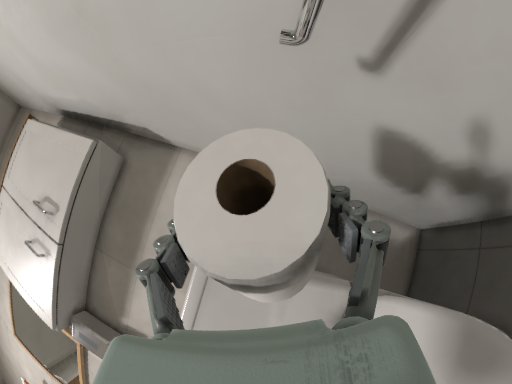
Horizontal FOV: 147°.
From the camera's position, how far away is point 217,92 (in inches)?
12.10

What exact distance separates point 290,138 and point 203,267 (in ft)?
0.303

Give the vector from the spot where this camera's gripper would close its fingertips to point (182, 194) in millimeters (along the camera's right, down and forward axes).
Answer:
(-45, -12, -34)

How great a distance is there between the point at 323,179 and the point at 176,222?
0.082 meters

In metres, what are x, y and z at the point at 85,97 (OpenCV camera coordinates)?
(-0.527, -0.292, 0.410)

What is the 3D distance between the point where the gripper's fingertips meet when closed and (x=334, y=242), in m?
0.544

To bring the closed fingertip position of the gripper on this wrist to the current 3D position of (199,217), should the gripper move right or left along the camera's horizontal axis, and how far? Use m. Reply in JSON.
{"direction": "left", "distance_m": 0.031}

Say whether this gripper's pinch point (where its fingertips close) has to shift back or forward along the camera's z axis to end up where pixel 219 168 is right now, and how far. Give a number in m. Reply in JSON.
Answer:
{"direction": "back", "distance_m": 0.028}

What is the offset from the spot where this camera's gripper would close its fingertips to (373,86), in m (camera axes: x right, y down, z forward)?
(0.143, -0.144, 0.044)

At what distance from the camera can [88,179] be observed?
17.47 inches

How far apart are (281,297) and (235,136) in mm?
121

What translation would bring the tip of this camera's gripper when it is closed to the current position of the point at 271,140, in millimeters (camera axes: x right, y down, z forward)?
(9, -48, -22)

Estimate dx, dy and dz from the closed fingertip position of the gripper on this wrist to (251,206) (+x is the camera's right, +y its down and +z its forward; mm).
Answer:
(-5, -2, 12)

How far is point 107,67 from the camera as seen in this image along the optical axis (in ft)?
0.891

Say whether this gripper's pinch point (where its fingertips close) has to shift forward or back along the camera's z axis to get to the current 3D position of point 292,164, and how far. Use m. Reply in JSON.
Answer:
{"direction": "back", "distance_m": 0.038}

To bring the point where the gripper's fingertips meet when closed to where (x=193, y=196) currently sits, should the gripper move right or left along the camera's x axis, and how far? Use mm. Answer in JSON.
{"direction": "left", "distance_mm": 37}

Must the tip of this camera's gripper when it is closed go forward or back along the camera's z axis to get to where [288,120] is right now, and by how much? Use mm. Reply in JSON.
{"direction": "forward", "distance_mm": 181}

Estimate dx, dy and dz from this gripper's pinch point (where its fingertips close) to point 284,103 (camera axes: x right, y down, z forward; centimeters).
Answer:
(4.3, -15.2, 14.1)

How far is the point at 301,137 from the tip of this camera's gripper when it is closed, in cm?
26.5

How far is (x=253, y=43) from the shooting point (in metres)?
0.193
